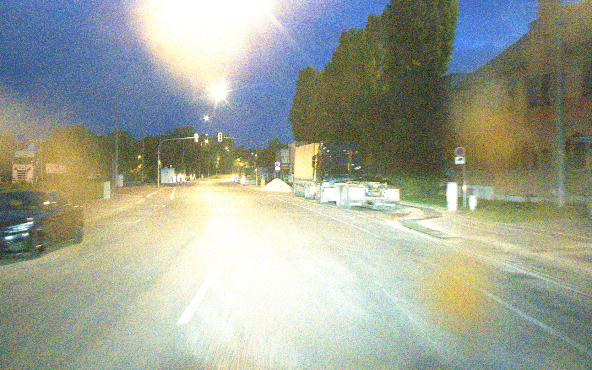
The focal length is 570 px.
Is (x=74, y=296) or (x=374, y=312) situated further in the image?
(x=74, y=296)

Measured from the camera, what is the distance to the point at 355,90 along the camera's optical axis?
4801 centimetres

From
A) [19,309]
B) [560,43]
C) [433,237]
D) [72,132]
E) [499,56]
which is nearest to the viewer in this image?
[19,309]

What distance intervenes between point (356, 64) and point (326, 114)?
1613cm

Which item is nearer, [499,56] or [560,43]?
[560,43]

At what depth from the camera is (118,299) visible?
774 cm

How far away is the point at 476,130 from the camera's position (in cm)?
3484

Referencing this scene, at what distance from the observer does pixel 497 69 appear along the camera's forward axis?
33.8 m

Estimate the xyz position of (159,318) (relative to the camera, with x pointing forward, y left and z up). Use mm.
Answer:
(6626, 1561, -1452)

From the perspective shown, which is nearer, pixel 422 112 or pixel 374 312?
pixel 374 312

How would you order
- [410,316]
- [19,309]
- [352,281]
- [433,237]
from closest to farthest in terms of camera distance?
[410,316] < [19,309] < [352,281] < [433,237]

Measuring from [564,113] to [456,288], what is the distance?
56.9 feet

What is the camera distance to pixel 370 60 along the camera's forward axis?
48028mm

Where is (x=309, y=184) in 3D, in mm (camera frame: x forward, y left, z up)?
(38718, -945, 29)

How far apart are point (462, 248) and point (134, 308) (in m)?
8.51

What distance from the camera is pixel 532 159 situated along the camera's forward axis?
29215 millimetres

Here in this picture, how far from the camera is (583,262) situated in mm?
10598

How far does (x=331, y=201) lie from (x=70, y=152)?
134 feet

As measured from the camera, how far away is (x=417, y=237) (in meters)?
16.0

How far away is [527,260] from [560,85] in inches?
721

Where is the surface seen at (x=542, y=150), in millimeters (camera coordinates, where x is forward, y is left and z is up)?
(28081, -12174, 1629)

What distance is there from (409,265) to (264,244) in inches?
165

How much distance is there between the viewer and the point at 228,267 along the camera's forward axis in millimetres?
10074
